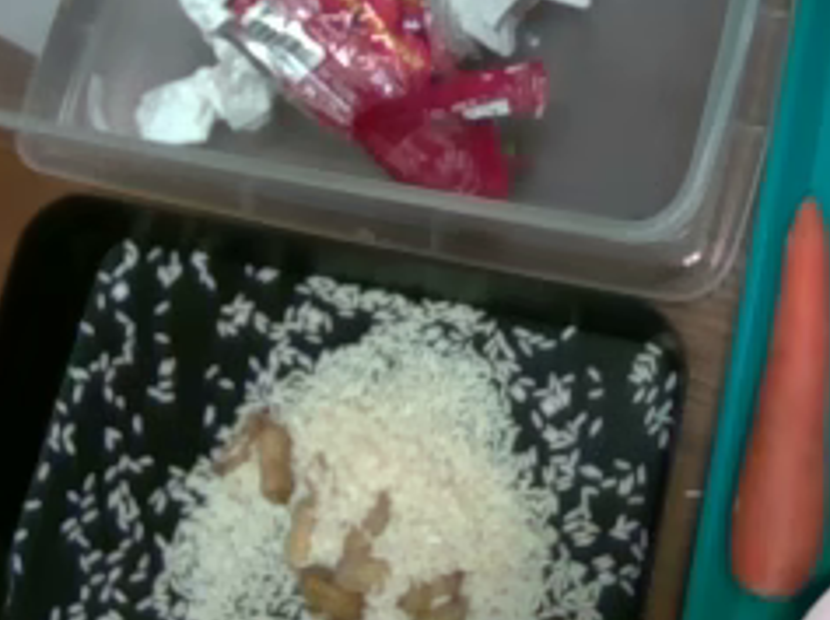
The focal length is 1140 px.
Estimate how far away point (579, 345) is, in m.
0.417
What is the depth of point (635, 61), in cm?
44.6
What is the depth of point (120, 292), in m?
0.469
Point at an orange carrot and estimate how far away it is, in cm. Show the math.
Pixel: (779, 506)
Edge pixels: (775, 597), (793, 226)
Span in the image = √((793 − 775)² + (597 − 226)²) = 371 px
Real span ≈ 12.1 cm
Distance from the camera = focal length × real span / span in the image = 1140 × 12.1 / 371 = 37.2 cm
